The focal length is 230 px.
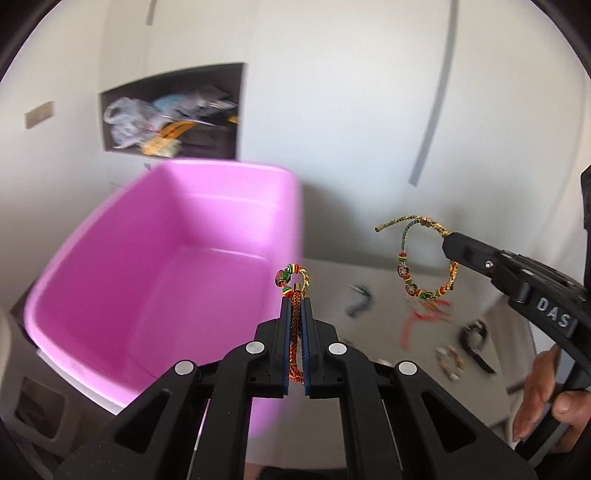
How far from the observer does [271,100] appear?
0.509 m

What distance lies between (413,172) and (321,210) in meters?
0.287

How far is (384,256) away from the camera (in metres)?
0.670

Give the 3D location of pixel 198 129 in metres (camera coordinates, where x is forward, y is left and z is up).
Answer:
(0.691, 0.353, 0.429)

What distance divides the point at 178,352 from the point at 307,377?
0.945 ft

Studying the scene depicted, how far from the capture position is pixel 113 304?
22.7 cm

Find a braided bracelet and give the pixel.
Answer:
(294, 284)

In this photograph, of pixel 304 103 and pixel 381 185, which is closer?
pixel 304 103

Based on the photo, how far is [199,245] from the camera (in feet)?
1.418

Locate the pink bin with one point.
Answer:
[159,258]

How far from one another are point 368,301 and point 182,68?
0.867 m

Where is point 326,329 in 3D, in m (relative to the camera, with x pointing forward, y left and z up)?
(0.092, -0.013, -0.036)

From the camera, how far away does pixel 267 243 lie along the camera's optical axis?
41.9 centimetres

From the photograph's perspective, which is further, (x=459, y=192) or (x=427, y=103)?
(x=459, y=192)

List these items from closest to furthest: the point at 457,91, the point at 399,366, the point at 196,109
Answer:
the point at 399,366
the point at 457,91
the point at 196,109

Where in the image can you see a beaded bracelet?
(421, 258)

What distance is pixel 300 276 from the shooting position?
0.456 feet

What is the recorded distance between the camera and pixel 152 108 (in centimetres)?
87.1

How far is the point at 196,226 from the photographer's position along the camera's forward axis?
40.6cm

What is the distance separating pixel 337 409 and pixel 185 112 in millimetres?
1173
